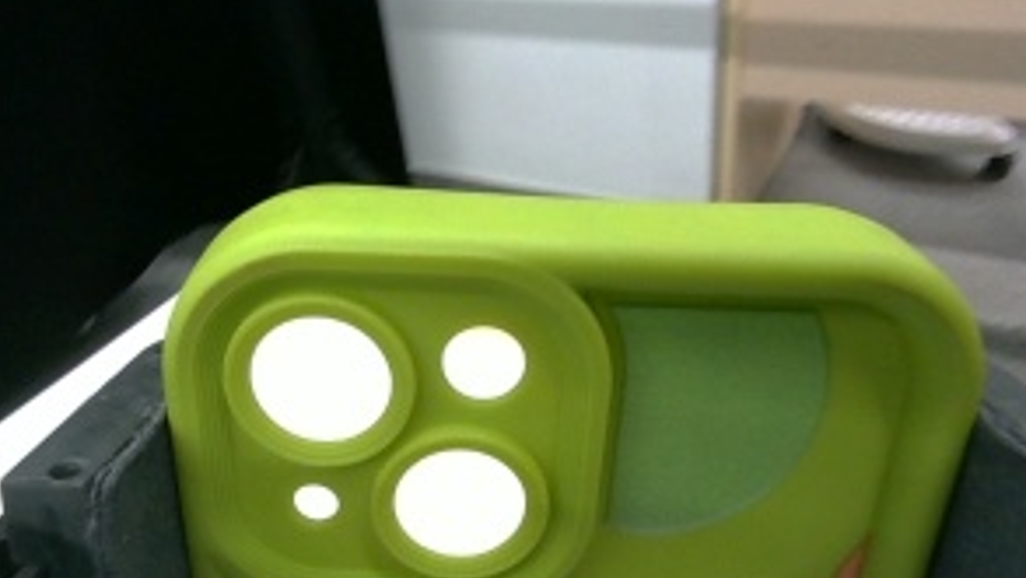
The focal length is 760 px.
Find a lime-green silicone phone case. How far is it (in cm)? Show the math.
Position in the image: (576, 530)
Endpoints: (180, 460), (957, 460)
Size in the image = 957 - 180 = 777 px
True size: about 7.9 cm
Depth = focal length * true size / size in the image = 760 * 7.9 / 777 = 7.7 cm
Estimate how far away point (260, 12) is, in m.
1.363
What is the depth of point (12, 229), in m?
1.118
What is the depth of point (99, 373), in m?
0.469
